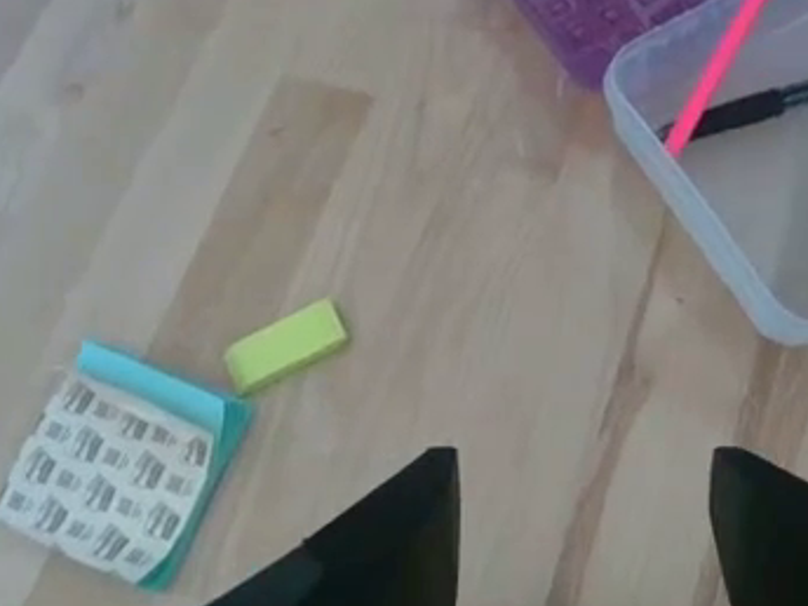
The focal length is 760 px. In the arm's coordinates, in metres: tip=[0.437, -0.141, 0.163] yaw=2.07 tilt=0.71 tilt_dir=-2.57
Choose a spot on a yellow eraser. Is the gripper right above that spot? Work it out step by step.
Yellow eraser: at (285, 346)
Where the gripper would land: (583, 575)
Offset right in the picture ≈ -0.114 m
Offset up in the picture ≈ 0.088 m
Picture right, in the arm's axes = (cos(yaw), sin(yaw)) = (cos(2.07), sin(2.07)) = (-0.479, 0.878)
Picture up, in the arm's axes = (-sin(yaw), cos(yaw)) = (-0.878, -0.479)
Move = offset right · picture right + offset up · picture up = -0.114 · (-0.479, 0.878) + 0.088 · (-0.878, -0.479) = (-0.023, -0.142) m
Goal = tip + move = (0.437, -0.141) + (-0.023, -0.142) = (0.414, -0.283) m
Distance to move = √((-0.023)² + (-0.142)²) = 0.144 m
Lined up (within 0.02 m)? 0.144 ≥ 0.02, so no
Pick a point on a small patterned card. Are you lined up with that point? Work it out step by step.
Small patterned card: at (116, 468)
Where the gripper would land: (583, 575)
Offset right in the picture ≈ -0.174 m
Offset up in the picture ≈ 0.040 m
Picture right, in the arm's axes = (cos(yaw), sin(yaw)) = (cos(2.07), sin(2.07)) = (-0.479, 0.878)
Picture up, in the arm's axes = (-sin(yaw), cos(yaw)) = (-0.878, -0.479)
Move = offset right · picture right + offset up · picture up = -0.174 · (-0.479, 0.878) + 0.040 · (-0.878, -0.479) = (0.048, -0.172) m
Goal = tip + move = (0.437, -0.141) + (0.048, -0.172) = (0.485, -0.313) m
Distance to move = √(0.048² + (-0.172)²) = 0.179 m
Lined up (within 0.02 m)? 0.179 ≥ 0.02, so no
